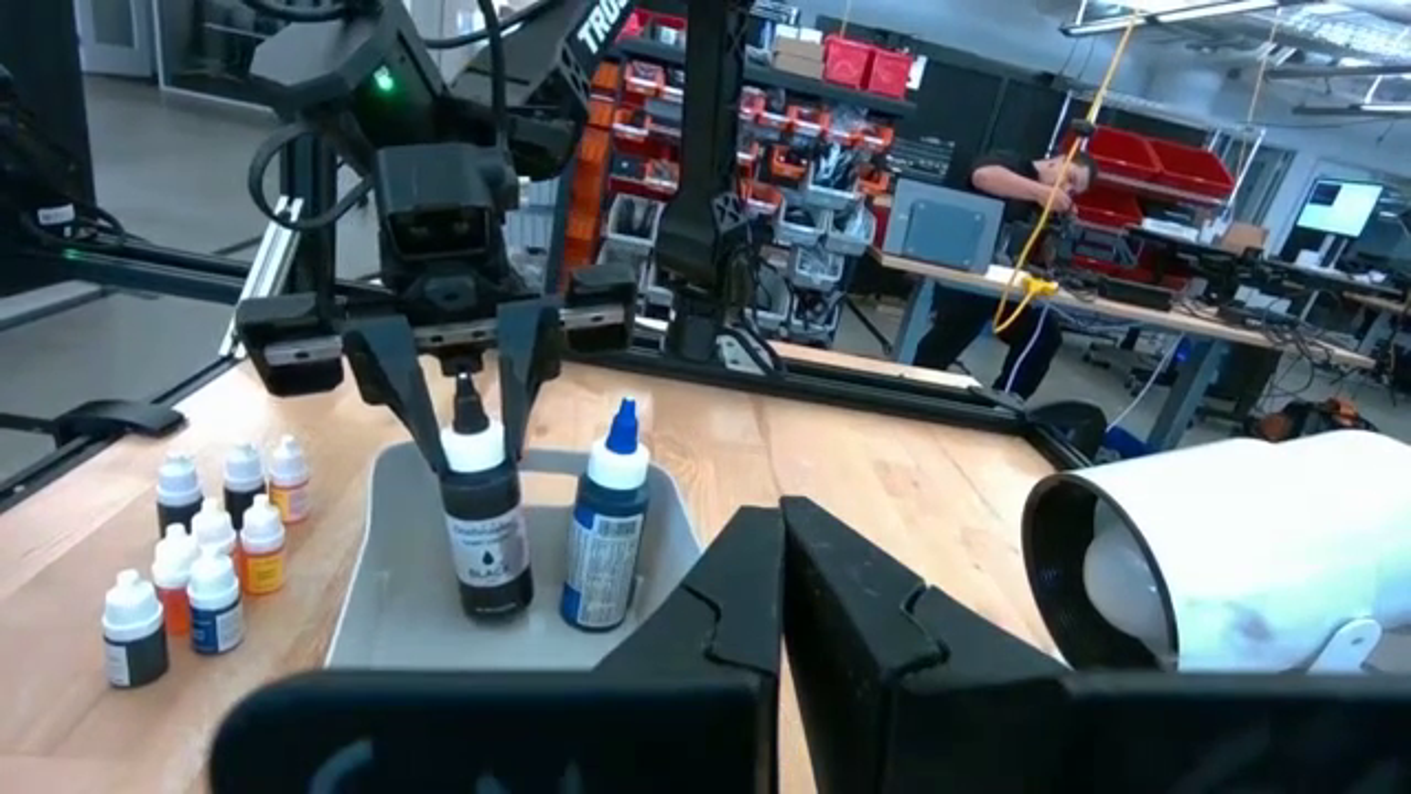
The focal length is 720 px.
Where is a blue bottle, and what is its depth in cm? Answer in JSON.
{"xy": [609, 508], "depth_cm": 31.0}
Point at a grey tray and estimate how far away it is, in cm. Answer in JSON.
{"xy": [404, 629], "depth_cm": 32.9}
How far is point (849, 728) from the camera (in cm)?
7.1
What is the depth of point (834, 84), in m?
2.076
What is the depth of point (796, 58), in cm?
205.6
